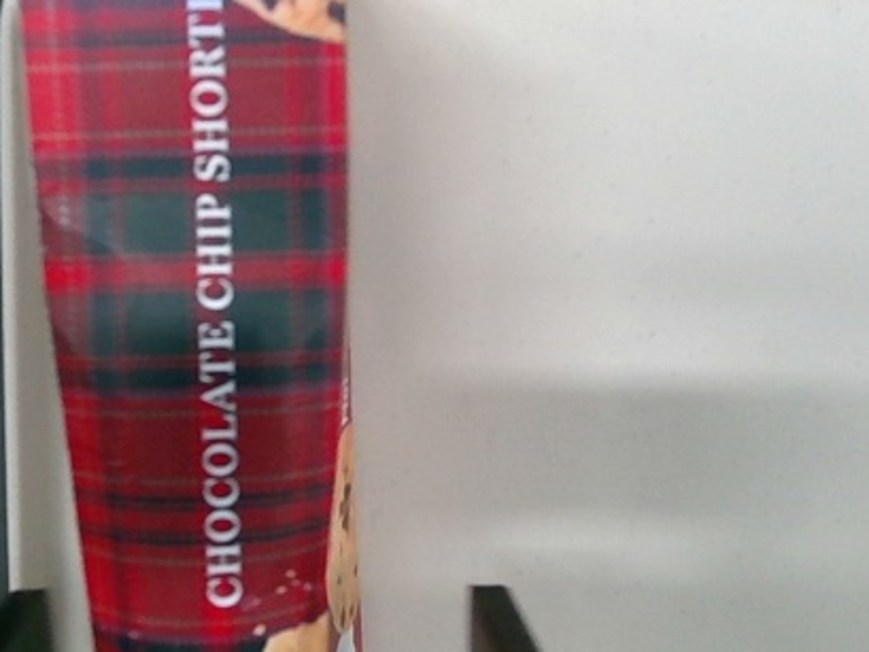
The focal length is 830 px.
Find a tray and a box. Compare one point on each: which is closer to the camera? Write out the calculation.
Tray: at (649, 241), depth: about 19.2 cm
Box: at (192, 285), depth: about 9.7 cm
Comparison: 9.7 < 19.2
Closer: box
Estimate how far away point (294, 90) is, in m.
0.096
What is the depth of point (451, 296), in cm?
19.1
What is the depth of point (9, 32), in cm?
17.8
